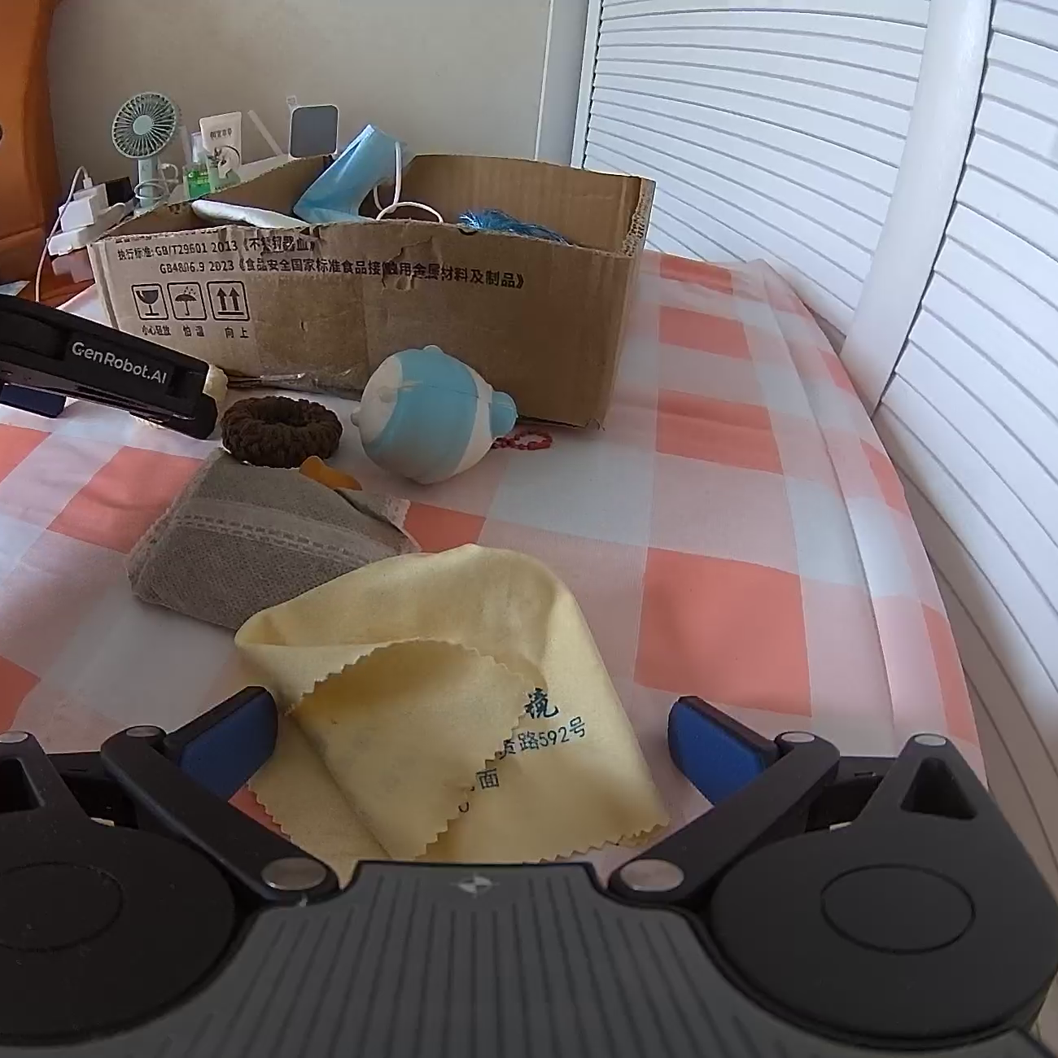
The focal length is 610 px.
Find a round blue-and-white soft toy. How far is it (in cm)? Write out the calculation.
Location: (435, 412)
Endpoints: (370, 377), (482, 458)
Size in the image = sqrt((482 - 370)^2 + (458 - 377)^2) = 138 px
Physical size: about 4.6 cm
Depth = focal length * physical size / size in the image = 610 * 4.6 / 138 = 20.3 cm
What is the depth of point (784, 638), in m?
0.168
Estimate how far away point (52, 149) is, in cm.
58.0
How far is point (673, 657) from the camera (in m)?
0.164
